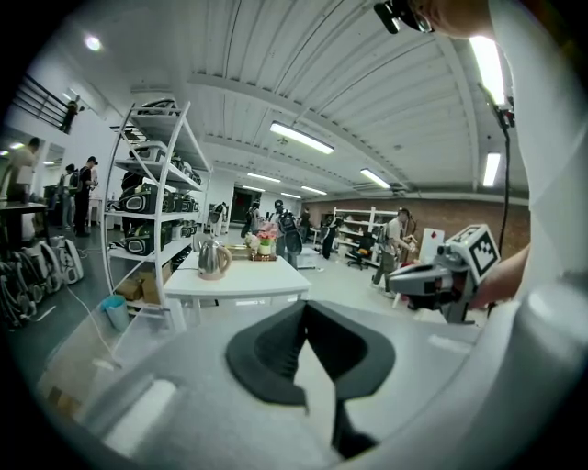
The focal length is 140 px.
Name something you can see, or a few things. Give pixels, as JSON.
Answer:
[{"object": "tall white shelf rack", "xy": [155, 229]}]

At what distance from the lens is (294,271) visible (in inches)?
40.48

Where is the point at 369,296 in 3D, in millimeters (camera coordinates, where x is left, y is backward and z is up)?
(-1298, -2296, -1177)

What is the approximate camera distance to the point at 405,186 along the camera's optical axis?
336.3 centimetres

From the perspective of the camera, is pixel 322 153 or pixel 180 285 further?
pixel 322 153

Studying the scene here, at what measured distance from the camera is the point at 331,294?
2.279 meters

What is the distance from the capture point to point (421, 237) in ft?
10.863

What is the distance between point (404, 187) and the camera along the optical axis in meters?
3.491

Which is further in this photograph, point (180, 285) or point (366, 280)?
point (366, 280)

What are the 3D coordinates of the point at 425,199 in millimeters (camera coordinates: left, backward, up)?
(-3835, -3313, 1019)

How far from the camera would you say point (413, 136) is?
167.8 cm

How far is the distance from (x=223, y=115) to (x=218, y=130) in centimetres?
68.8

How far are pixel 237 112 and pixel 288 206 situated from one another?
4121 millimetres

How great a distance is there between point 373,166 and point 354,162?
52.3 cm

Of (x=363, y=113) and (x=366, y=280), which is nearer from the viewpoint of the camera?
(x=363, y=113)

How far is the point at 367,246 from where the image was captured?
4.148 meters

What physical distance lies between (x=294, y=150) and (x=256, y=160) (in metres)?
1.575

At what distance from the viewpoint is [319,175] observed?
428.9 centimetres
